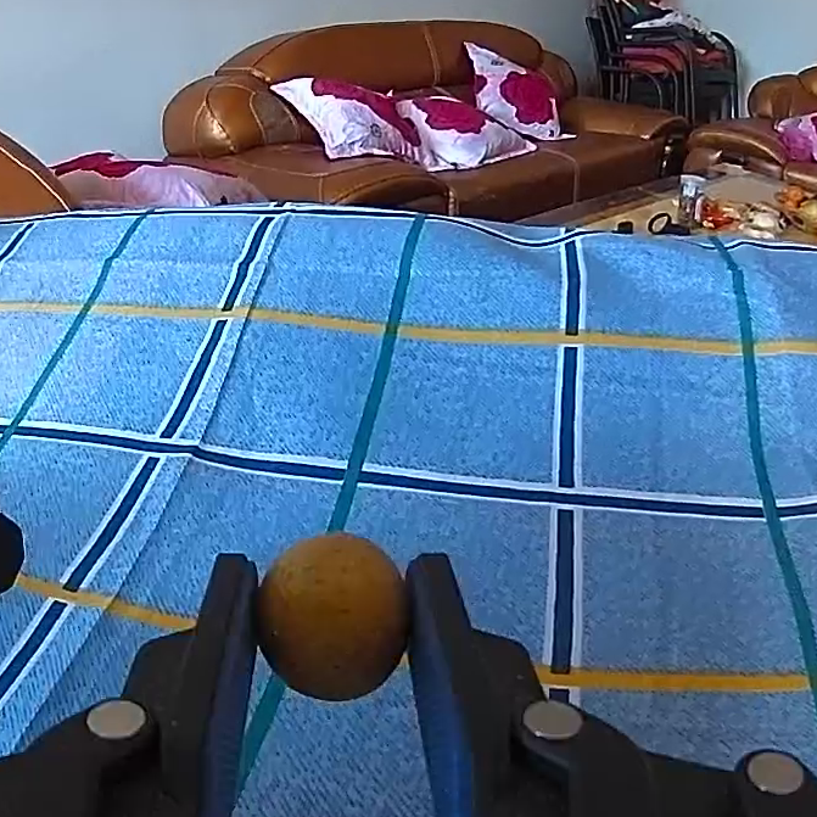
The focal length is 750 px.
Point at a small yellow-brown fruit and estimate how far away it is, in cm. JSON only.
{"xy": [331, 608], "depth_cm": 10.8}
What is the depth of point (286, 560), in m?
0.115
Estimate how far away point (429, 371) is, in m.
0.308
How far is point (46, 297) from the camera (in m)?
0.376
